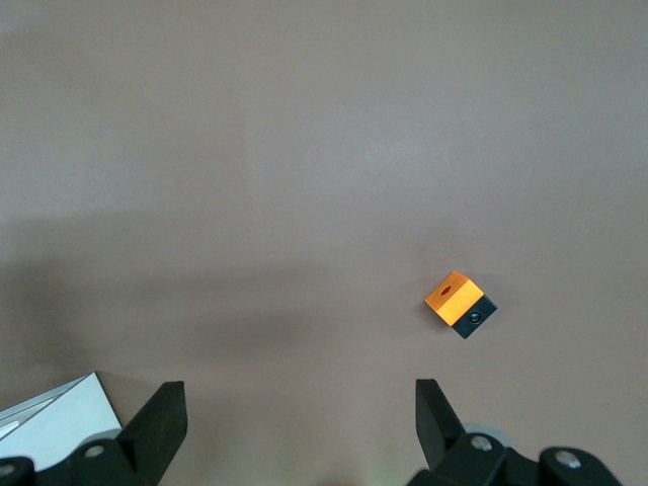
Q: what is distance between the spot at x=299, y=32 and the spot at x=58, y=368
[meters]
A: 0.702m
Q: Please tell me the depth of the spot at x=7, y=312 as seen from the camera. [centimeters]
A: 67.1cm
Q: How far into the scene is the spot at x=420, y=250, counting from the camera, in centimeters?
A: 65.6cm
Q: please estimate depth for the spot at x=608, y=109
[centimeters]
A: 62.7cm
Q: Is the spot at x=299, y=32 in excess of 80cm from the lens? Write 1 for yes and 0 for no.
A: 0
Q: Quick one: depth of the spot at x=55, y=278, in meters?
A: 0.665m
